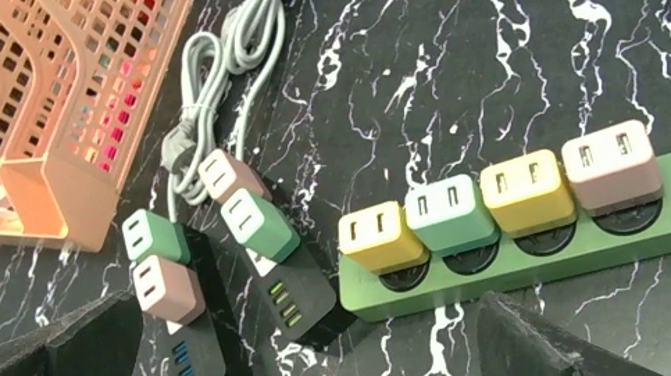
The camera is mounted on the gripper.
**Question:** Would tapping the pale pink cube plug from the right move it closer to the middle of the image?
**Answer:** yes

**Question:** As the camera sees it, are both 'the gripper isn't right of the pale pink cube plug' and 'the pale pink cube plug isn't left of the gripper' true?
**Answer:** yes

